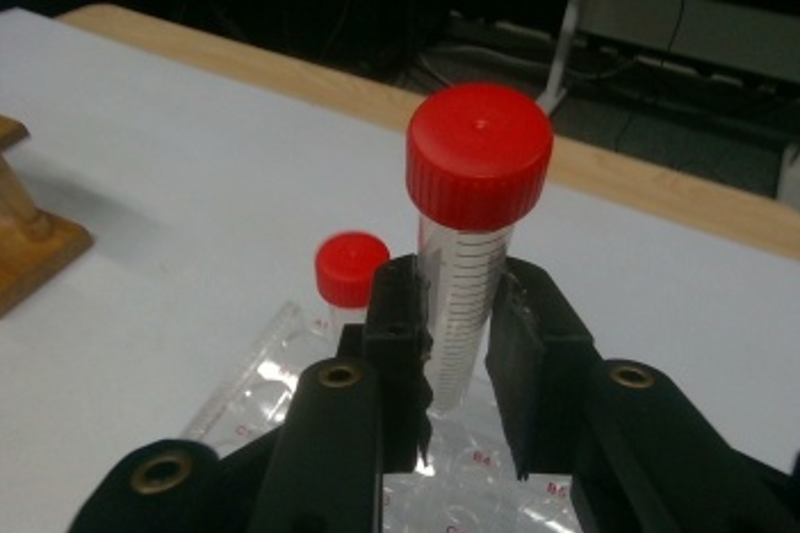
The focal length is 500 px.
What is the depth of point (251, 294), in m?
0.29
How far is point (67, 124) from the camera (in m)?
0.40
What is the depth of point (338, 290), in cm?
13.1
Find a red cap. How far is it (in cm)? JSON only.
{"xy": [479, 130], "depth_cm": 5.7}
